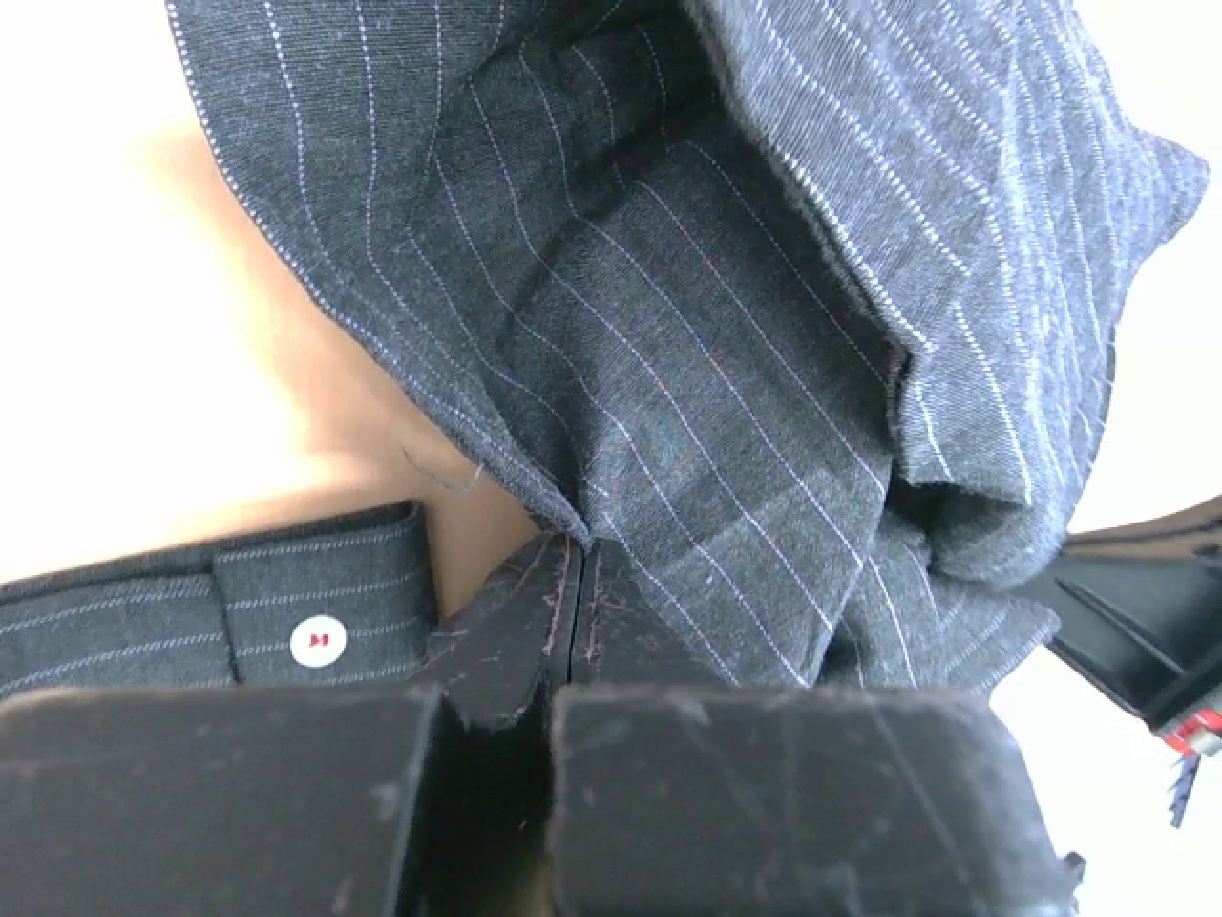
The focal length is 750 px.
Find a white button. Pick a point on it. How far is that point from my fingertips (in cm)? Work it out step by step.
Where the fingertips would meet: at (587, 550), depth ≈ 14.9 cm
White button: at (319, 639), depth ≈ 15.7 cm
Forward = object depth - fingertip depth = 15.7 - 14.9 = 0.8 cm
Right of the fingertips ≈ -5.7 cm
Down from the fingertips ≈ 2.0 cm
Straight-line distance = sqrt(forward^2 + right^2 + down^2) = sqrt(0.8^2 + (-5.7)^2 + 2.0^2) = 6.1 cm
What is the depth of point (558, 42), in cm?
14.4
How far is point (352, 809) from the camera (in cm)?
3.1
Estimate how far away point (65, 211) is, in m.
0.13
